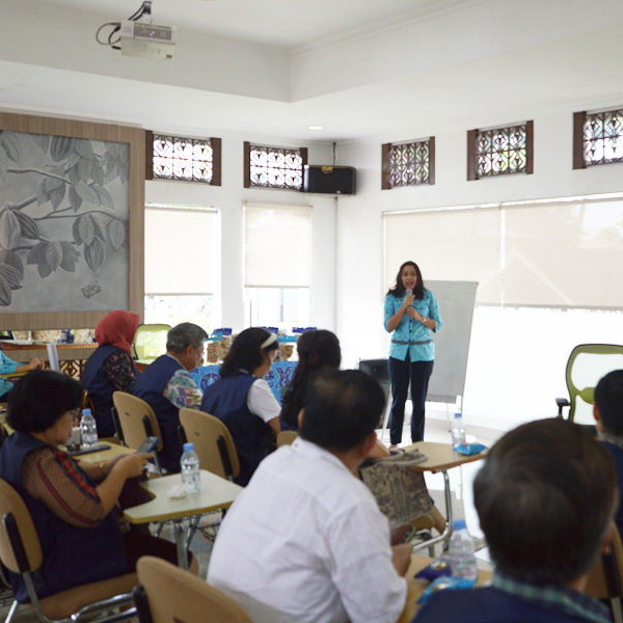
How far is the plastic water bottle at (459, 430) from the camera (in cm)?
420.7
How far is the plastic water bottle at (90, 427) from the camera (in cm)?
401.2
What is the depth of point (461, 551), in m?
2.18
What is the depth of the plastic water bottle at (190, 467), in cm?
301.4
